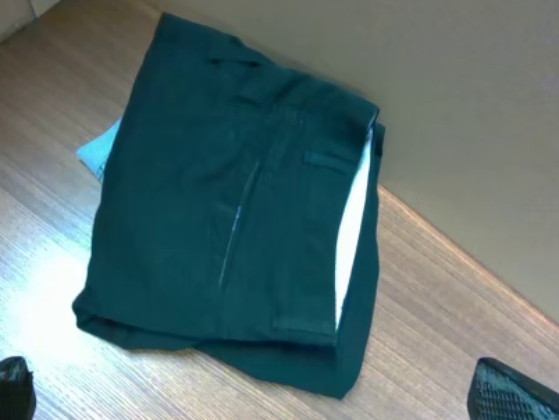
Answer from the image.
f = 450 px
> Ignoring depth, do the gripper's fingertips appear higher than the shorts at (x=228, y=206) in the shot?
No.
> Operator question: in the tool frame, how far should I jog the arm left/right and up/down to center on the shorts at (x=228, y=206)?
Left 2.4 centimeters and down 9.4 centimeters.
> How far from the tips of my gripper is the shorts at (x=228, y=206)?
Around 31.3 centimeters.
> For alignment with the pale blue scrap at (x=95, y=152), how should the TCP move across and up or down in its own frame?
Left 16.2 centimeters and down 6.7 centimeters.
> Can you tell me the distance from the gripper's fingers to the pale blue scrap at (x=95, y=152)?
Around 40.9 centimeters.
